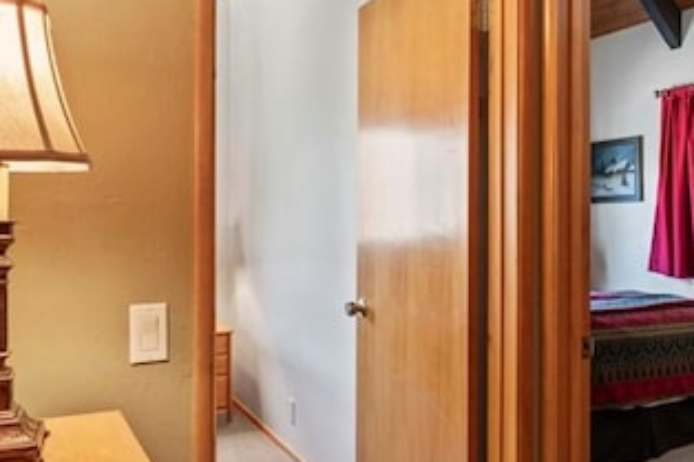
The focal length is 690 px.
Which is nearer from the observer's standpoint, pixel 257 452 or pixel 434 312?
pixel 434 312

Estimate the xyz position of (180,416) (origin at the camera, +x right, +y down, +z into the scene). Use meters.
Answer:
(-0.34, 0.38, 1.45)

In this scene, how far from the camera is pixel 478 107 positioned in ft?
6.28

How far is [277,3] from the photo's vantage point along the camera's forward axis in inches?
152

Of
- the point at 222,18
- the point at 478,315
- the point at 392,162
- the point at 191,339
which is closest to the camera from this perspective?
the point at 191,339

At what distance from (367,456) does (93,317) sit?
1.45m

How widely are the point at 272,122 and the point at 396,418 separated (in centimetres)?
211

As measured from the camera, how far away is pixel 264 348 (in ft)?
13.3

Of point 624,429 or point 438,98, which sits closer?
point 438,98

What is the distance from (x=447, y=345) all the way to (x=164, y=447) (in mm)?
890

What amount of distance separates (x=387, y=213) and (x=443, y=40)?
64cm

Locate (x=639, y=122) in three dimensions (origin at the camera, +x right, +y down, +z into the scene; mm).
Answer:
(2385, -881, 5433)

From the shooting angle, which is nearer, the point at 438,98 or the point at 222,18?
the point at 438,98

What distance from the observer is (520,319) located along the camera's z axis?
179 centimetres

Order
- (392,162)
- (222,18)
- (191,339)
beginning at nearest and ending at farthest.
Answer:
(191,339), (392,162), (222,18)

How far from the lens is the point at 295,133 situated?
3.56 m

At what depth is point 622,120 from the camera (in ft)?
18.3

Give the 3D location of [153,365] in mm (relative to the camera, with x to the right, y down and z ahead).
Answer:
(-388, 272, 1425)

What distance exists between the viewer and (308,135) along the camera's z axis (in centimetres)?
336

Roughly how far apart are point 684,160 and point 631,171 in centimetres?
63

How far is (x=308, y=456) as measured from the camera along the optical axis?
131 inches

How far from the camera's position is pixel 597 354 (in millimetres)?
3387

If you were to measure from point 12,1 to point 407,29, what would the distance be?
1432 millimetres
